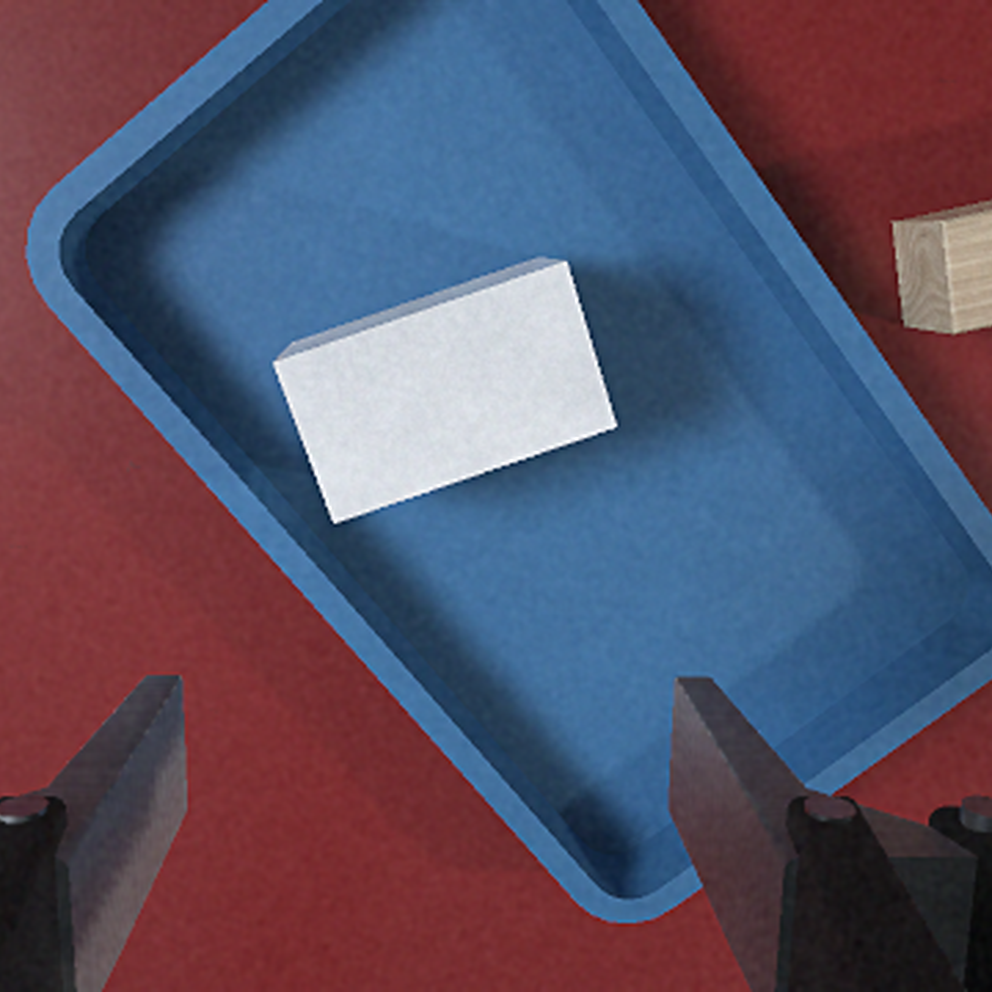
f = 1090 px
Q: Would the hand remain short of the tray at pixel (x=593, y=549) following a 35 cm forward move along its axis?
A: No
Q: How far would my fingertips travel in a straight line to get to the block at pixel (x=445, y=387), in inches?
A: I estimate 4.5 in.
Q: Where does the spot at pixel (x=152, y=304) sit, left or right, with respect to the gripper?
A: For the spot at pixel (x=152, y=304), it's left.
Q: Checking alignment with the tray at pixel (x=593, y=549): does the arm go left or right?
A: Right, that's it.
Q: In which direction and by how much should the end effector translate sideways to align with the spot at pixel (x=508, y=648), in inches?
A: Probably 0.9 in to the right.
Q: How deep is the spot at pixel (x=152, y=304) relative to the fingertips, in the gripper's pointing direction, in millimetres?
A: Still 151 mm.
